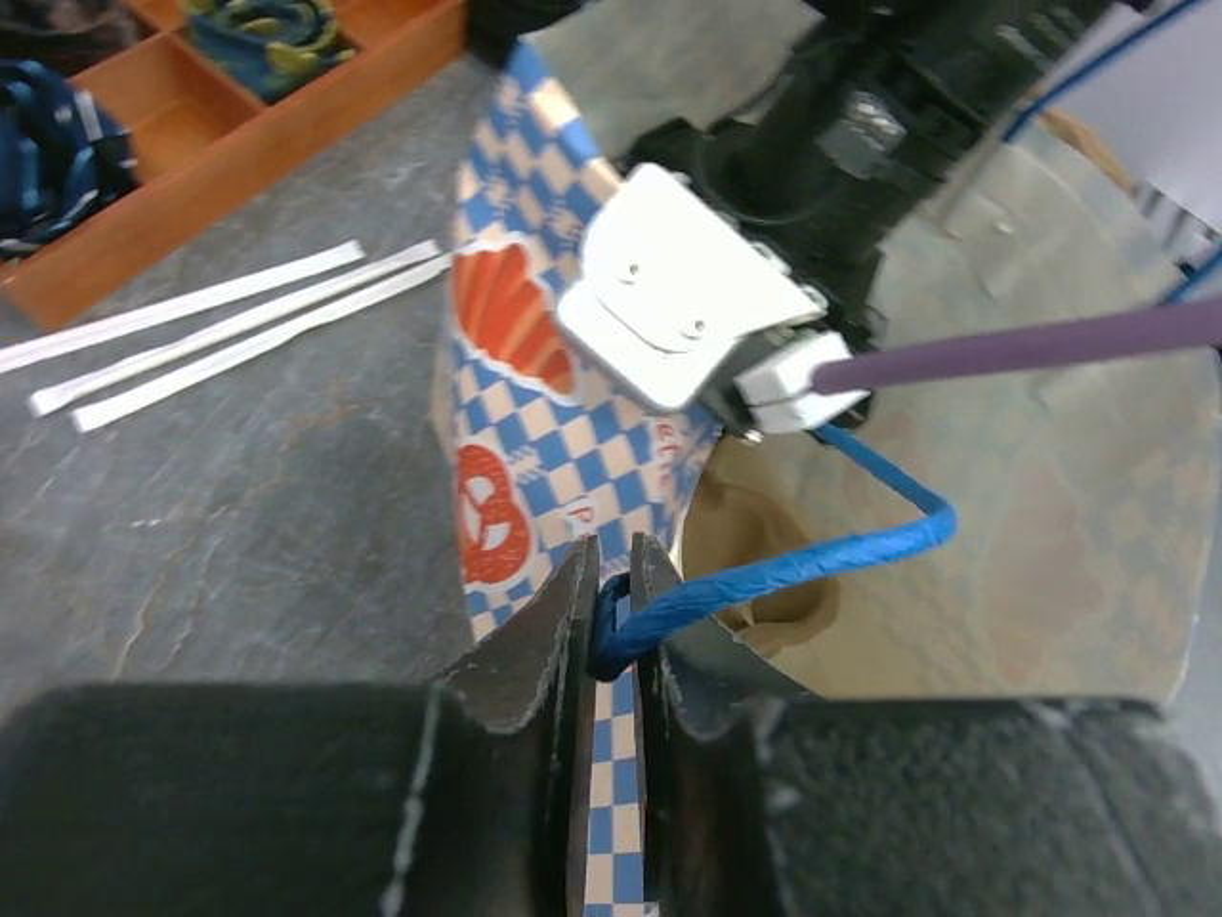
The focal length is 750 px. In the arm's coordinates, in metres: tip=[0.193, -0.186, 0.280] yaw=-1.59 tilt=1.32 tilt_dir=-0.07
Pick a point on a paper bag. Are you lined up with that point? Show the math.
Paper bag: pixel (501, 365)
Where the gripper would land if lowered vertically: (517, 714)
Error right in the picture ~ -0.024 m
Error up in the picture ~ 0.091 m
Picture right, in the arm's axes = (cos(yaw), sin(yaw)) = (cos(-1.59), sin(-1.59)) = (-0.019, -1.000)
Picture up, in the arm's axes = (-sin(yaw), cos(yaw)) = (1.000, -0.019)
Move = error right * picture right + error up * picture up = -0.024 * (-0.019, -1.000) + 0.091 * (1.000, -0.019) = (0.091, 0.022) m
New position = tip + move = (0.193, -0.186) + (0.091, 0.022) = (0.284, -0.164) m
Length of the move = sqrt(0.091**2 + 0.022**2) = 0.094 m
Lined up (within 0.02 m)? 0.094 >= 0.02, so no
